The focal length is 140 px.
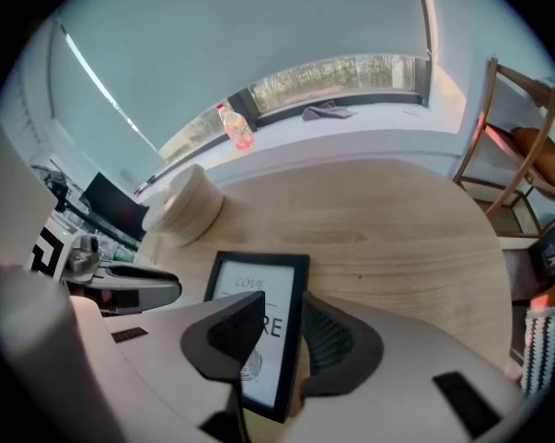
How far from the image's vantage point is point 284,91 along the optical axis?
679 mm

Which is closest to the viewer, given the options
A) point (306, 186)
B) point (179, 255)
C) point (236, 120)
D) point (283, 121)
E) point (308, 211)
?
point (308, 211)

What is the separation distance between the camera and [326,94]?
0.611 meters

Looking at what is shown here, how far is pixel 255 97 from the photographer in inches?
28.26

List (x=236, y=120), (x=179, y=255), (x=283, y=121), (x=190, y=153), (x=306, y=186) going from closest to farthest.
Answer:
1. (x=306, y=186)
2. (x=179, y=255)
3. (x=236, y=120)
4. (x=283, y=121)
5. (x=190, y=153)

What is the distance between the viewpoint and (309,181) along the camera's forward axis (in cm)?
25.0

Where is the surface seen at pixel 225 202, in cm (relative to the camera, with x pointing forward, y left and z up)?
(31.9, 12.2, 4.5)

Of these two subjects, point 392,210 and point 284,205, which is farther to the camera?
point 284,205

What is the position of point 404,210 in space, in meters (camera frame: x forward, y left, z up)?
(0.156, -0.179, 0.015)

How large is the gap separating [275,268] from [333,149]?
1.759 ft

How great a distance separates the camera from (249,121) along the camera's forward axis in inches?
28.72

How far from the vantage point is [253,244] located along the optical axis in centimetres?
22.6

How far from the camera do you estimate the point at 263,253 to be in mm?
201

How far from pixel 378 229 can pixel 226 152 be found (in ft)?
2.835

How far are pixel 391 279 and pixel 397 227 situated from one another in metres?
0.070

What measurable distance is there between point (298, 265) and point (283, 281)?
0.091 ft

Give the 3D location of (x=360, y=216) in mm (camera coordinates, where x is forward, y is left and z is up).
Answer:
(180, -117, 7)

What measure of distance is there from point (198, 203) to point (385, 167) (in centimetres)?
35.3

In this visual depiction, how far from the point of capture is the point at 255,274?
0.189 meters

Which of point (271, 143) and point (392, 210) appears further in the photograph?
point (271, 143)

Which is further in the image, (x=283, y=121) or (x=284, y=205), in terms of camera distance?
(x=283, y=121)

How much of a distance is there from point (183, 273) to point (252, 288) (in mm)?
184

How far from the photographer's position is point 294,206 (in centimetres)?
23.3
